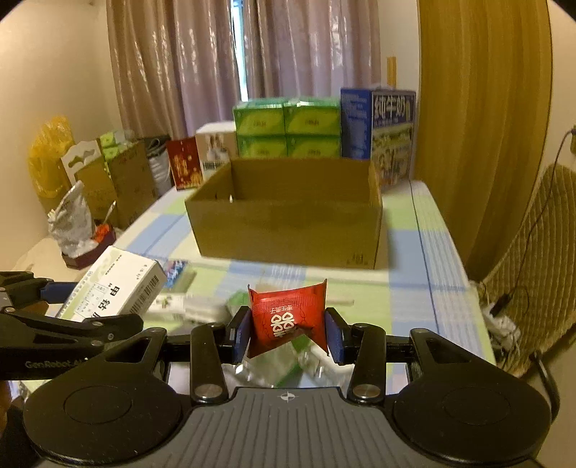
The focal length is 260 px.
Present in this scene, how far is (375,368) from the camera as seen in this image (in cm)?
6.6

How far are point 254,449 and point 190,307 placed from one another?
32.8 cm

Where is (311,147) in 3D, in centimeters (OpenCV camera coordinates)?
(5.8, -23.4, 60.2)

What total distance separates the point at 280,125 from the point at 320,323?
0.554m

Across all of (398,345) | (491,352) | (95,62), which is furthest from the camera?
(95,62)

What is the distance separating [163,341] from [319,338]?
0.249 ft

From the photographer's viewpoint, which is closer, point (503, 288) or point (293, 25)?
point (503, 288)

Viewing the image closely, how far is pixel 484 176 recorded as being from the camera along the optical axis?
0.612m

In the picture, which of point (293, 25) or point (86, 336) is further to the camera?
point (293, 25)

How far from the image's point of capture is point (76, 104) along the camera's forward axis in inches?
42.41

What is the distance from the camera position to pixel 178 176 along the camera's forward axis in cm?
71.2

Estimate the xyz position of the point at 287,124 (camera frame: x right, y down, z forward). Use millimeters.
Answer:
(0, -283, 576)

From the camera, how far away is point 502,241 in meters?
0.706

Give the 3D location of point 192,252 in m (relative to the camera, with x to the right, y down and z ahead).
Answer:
(-0.191, 0.011, 0.521)

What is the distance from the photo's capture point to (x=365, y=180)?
1.786ft

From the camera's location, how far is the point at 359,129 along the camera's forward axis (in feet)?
1.799

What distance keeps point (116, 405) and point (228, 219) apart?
0.403m

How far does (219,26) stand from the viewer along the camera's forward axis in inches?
36.79

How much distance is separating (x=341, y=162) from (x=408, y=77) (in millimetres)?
402

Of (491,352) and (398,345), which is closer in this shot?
(398,345)

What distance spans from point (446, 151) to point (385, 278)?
0.463 metres

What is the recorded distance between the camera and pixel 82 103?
1.122m

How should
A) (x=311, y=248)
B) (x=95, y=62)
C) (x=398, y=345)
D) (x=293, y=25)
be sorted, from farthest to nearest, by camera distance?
(x=95, y=62) > (x=293, y=25) > (x=311, y=248) > (x=398, y=345)
